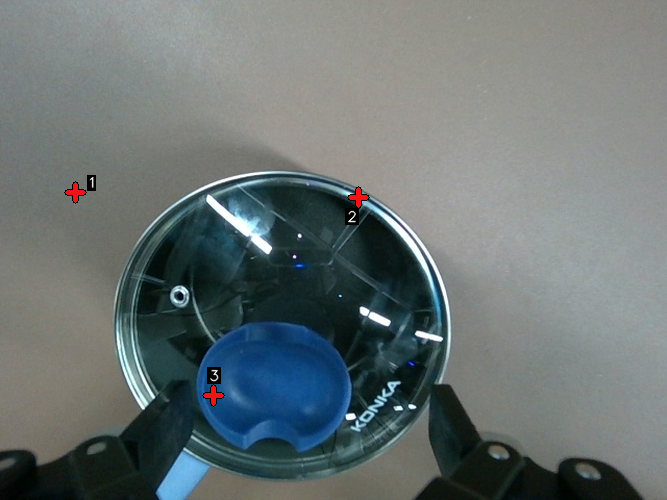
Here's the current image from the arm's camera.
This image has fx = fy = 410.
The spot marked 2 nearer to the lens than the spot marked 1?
Yep
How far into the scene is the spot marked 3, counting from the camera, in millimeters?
Approx. 158 millimeters
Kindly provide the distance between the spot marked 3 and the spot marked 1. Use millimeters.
Approx. 196 millimeters
